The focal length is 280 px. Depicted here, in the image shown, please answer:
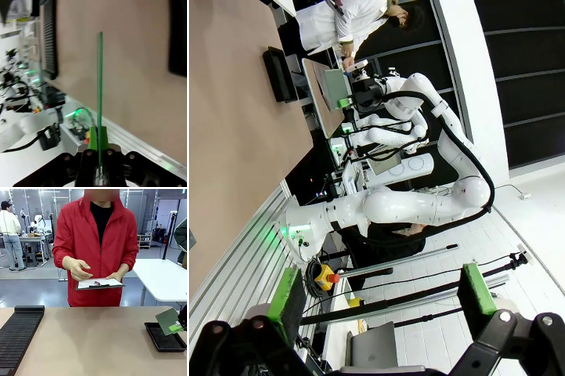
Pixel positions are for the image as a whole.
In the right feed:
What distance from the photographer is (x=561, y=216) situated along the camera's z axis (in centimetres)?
347.2

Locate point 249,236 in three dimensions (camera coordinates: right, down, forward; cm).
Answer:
(-35.1, 13.3, 72.0)

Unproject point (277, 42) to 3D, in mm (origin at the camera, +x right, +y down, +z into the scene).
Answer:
(-357, -517, 878)

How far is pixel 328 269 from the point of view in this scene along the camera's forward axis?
105.3 cm

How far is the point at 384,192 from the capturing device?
0.93m

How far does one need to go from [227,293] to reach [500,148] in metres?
4.97

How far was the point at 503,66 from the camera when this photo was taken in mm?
4347

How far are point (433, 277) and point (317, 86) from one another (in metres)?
2.60

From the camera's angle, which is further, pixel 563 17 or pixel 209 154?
pixel 563 17

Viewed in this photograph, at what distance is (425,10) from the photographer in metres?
4.05

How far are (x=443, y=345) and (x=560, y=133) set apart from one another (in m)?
4.70

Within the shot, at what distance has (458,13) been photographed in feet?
12.48

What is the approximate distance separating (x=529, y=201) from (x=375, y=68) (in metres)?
3.35

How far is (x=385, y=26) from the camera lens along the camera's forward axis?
4.16 metres

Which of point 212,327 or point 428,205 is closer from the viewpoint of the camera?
point 212,327

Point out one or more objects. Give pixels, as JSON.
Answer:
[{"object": "PCB", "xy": [335, 82]}]

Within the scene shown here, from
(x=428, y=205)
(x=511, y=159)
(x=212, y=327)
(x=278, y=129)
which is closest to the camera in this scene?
(x=212, y=327)

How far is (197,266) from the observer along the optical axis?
32.2 cm
